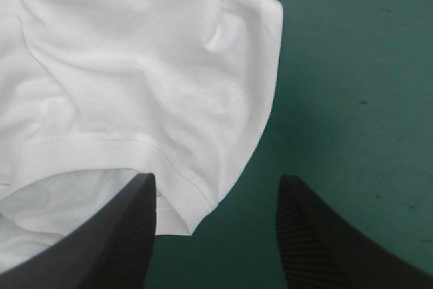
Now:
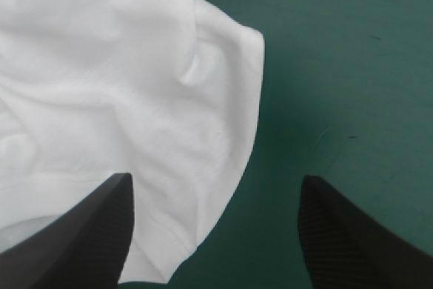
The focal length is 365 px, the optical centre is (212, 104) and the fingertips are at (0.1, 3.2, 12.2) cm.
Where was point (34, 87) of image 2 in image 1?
[72, 53]
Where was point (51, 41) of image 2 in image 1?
[88, 11]
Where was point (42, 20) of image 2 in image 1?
out of view
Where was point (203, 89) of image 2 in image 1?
[226, 57]
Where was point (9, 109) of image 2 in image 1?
[50, 73]
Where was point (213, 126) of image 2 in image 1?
[234, 92]
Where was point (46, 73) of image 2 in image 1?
[83, 41]
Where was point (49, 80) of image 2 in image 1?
[86, 47]
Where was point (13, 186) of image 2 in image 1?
[55, 142]
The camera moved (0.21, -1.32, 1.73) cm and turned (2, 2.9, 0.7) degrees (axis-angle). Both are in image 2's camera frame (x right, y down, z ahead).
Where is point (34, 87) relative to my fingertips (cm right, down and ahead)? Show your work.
Same point in image 1: (72, 53)
Lens distortion: small
Corrected for the turn = (72, 53) rotated by (-2, -2.9, -0.7) degrees = (50, 67)
Shift in y = 67 - 87 = -20 px
Pixels from centre = 67 - 104 = -37 px
Depth = (focal length · move down - pixels from centre · move ahead) / shift = (365 · (-1.32) - (-37) · 1.73) / (-20) = (-481.8 - (-64.01)) / (-20) = -417.79 / (-20) = 20.9 cm
Right of the camera = (x - centre x) · depth / focal length = (34 - 212) · 20.9 / 365 = -10.2 cm
Down from the camera = (y - centre y) · depth / focal length = (87 - 104) · 20.9 / 365 = -1.0 cm
Offset = (right, down, depth) - fingertips = (-10.2, -1.0, 20.9) - (0.1, 3.2, 12.2) = (-10.3, -4.2, 8.7) cm
Between the fingers? no
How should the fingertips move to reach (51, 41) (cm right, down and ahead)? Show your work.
Same point in image 1: (88, 11)
Lens distortion: small
Corrected for the turn = (88, 11) rotated by (-2, -2.9, -0.7) degrees = (67, 24)
Shift in y = 24 - 41 = -17 px
Pixels from centre = 24 - 104 = -80 px
Depth = (focal length · move down - pixels from centre · move ahead) / shift = (365 · (-1.32) - (-80) · 1.73) / (-17) = (-481.8 - (-138.4)) / (-17) = -343.4 / (-17) = 20.2 cm
Right of the camera = (x - centre x) · depth / focal length = (51 - 212) · 20.2 / 365 = -8.9 cm
Down from the camera = (y - centre y) · depth / focal length = (41 - 104) · 20.2 / 365 = -3.5 cm
Offset = (right, down, depth) - fingertips = (-8.9, -3.5, 20.2) - (0.1, 3.2, 12.2) = (-9.0, -6.7, 8.0) cm
Between the fingers? no
